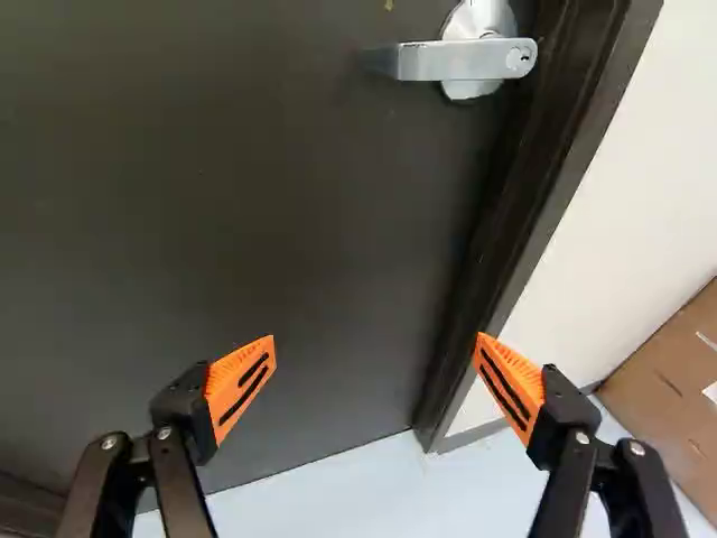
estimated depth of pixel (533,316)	49 cm
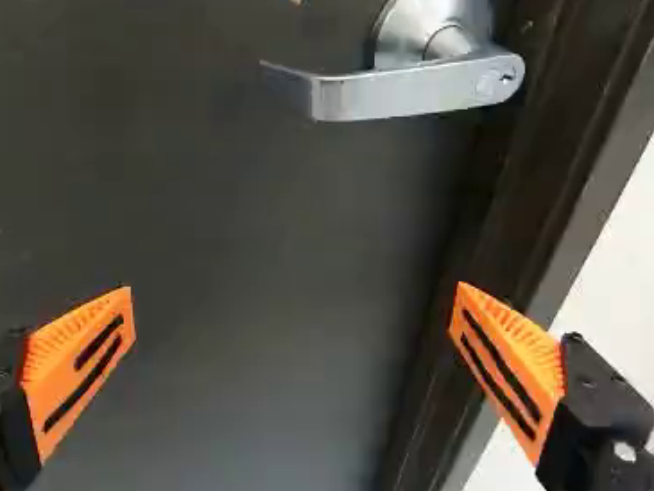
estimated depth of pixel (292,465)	58 cm
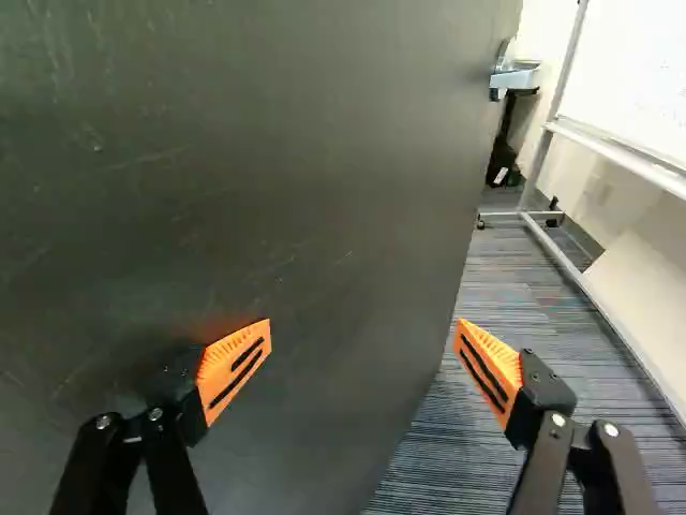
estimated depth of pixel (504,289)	140 cm
